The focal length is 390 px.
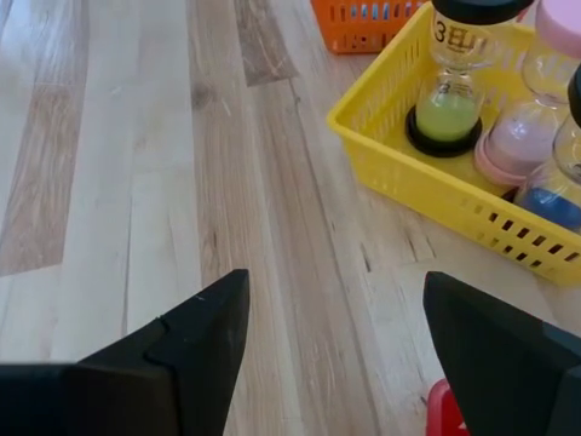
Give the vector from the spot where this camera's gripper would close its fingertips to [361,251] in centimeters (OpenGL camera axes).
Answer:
(2.6, 0.1, -11.2)

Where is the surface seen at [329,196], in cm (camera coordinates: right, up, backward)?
(2.4, 1.3, -24.1)

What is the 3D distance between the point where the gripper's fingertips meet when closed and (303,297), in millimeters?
107

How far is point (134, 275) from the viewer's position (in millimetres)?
234

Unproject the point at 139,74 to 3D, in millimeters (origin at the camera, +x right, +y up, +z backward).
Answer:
(-122, 117, -323)

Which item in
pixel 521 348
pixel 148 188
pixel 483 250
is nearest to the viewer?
pixel 521 348

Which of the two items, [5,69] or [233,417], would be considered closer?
[233,417]

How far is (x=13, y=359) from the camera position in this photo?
0.220 metres

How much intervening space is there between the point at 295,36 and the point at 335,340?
9.49 inches

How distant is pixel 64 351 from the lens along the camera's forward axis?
0.714 ft

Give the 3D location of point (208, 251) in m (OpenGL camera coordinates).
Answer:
(-0.048, -0.020, -0.235)

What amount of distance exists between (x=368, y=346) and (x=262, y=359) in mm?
54

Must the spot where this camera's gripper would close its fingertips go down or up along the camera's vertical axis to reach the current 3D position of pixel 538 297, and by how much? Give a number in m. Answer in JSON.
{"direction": "down", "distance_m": 0.021}

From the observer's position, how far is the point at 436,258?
21.2 centimetres

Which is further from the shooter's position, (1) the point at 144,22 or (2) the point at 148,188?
(1) the point at 144,22

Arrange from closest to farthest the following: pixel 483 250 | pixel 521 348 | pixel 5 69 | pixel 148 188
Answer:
pixel 521 348, pixel 483 250, pixel 148 188, pixel 5 69

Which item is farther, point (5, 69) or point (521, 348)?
point (5, 69)

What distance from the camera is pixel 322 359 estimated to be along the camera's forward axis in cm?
19.6

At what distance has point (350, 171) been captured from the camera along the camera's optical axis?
0.248m

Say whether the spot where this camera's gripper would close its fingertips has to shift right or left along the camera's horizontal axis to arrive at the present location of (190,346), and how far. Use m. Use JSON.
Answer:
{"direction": "left", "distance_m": 0.030}

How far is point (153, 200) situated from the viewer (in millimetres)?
259

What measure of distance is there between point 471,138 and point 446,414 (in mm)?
167

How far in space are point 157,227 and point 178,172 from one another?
1.63 inches

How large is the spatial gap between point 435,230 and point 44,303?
0.231m

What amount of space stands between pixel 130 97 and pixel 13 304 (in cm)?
16.8

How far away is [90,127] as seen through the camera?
0.301 m

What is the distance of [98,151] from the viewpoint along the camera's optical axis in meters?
0.287
